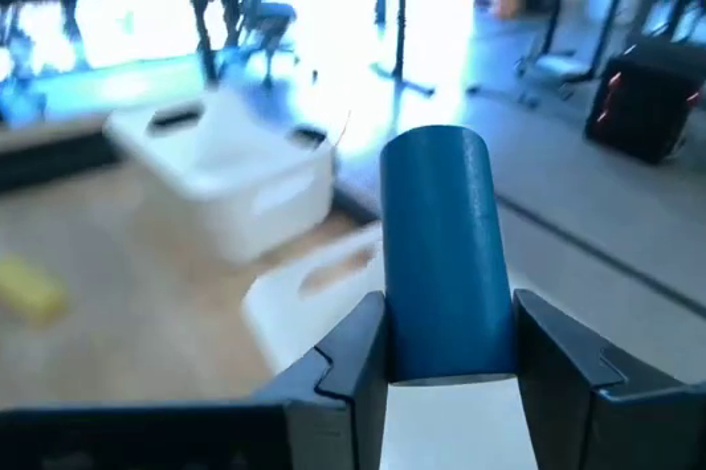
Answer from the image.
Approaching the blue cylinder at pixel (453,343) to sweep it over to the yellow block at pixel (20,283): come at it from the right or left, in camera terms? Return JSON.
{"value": "right"}
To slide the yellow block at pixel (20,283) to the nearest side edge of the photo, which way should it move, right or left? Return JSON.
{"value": "left"}
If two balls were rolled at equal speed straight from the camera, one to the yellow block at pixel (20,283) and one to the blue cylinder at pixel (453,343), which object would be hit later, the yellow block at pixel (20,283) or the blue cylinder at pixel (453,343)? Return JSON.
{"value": "the yellow block"}
